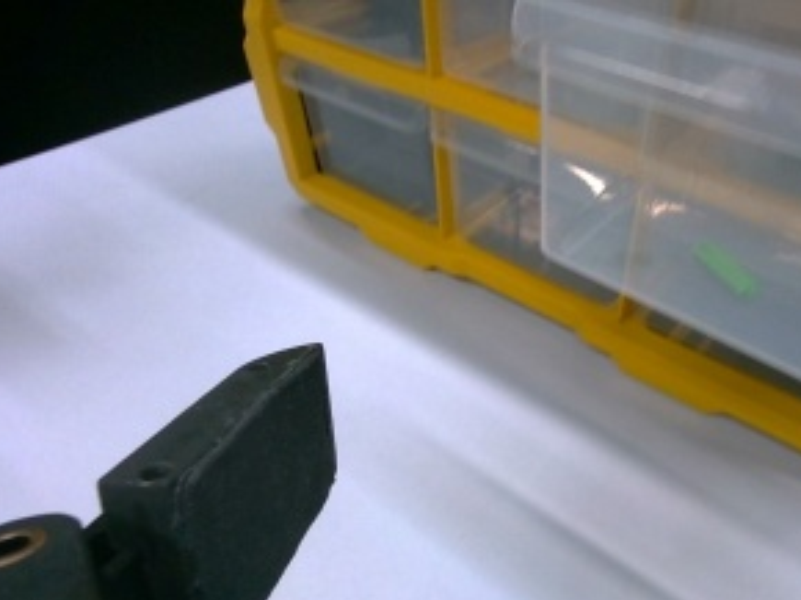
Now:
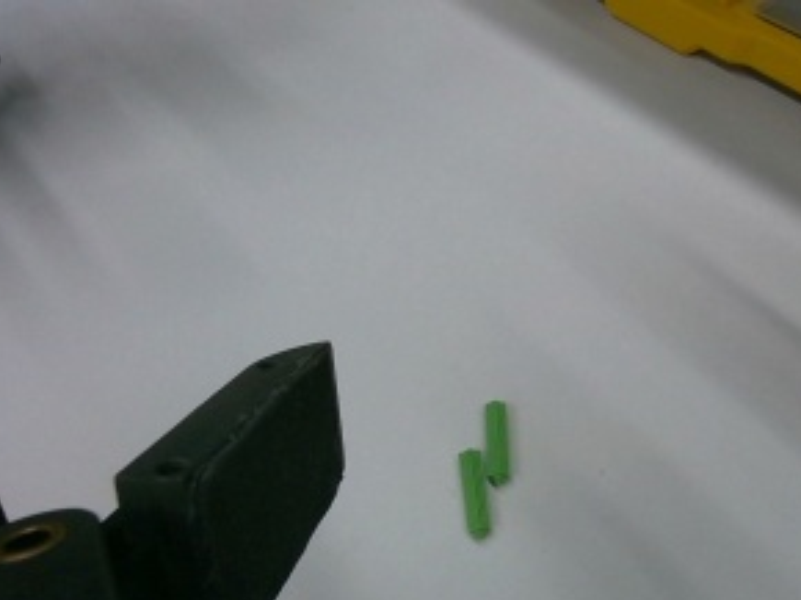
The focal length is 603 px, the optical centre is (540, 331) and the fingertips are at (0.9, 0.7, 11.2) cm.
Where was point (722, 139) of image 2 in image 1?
[449, 335]
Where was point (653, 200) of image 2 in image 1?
[393, 392]
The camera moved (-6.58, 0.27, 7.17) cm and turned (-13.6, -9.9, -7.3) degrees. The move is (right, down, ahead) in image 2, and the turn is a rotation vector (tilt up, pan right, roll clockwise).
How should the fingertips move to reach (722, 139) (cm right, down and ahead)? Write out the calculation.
In image 1: (449, 335)
Lens distortion: small
With the camera's turn undone = (449, 335) rotated by (13.6, 9.9, 7.3) degrees = (563, 185)
Disparity in x = 563 - 722 = -159 px
Pixels from centre = 563 - 540 = 23 px
Depth = (focal length · move right - pixels from centre · move ahead) / disparity = (603 · (-6.58) - 23 · 7.17) / (-159) = (-3967.74 - 164.91) / (-159) = -4132.65 / (-159) = 26.0 cm
Right of the camera = (x - centre x) · depth / focal length = (722 - 540) · 26.0 / 603 = 7.8 cm
Down from the camera = (y - centre y) · depth / focal length = (139 - 331) · 26.0 / 603 = -8.3 cm
Offset = (right, down, depth) - fingertips = (7.8, -8.3, 26.0) - (0.9, 0.7, 11.2) = (6.9, -9.0, 14.8) cm
Between the fingers? no
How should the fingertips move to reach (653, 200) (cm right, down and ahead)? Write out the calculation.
In image 1: (393, 392)
Lens distortion: small
With the camera's turn undone = (393, 392) rotated by (13.6, 9.9, 7.3) degrees = (502, 236)
Disparity in x = 502 - 653 = -151 px
Pixels from centre = 502 - 540 = -38 px
Depth = (focal length · move right - pixels from centre · move ahead) / disparity = (603 · (-6.58) - (-38) · 7.17) / (-151) = (-3967.74 - (-272.46)) / (-151) = -3695.28 / (-151) = 24.5 cm
Right of the camera = (x - centre x) · depth / focal length = (653 - 540) · 24.5 / 603 = 4.6 cm
Down from the camera = (y - centre y) · depth / focal length = (200 - 331) · 24.5 / 603 = -5.3 cm
Offset = (right, down, depth) - fingertips = (4.6, -5.3, 24.5) - (0.9, 0.7, 11.2) = (3.7, -6.0, 13.3) cm
Between the fingers? no
